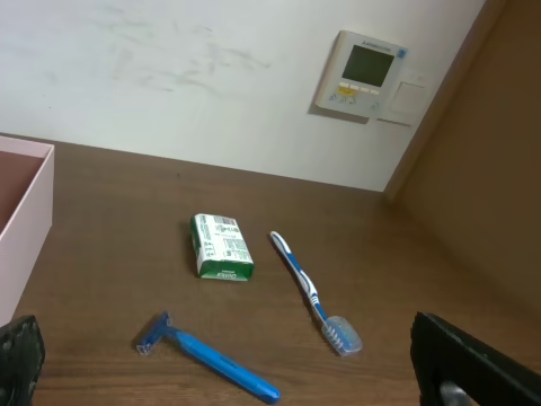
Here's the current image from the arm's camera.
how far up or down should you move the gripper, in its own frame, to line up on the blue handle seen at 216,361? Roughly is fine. It's 16 centimetres down in the gripper's frame.
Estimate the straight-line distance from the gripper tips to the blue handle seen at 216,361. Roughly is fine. Looks like 21 centimetres.
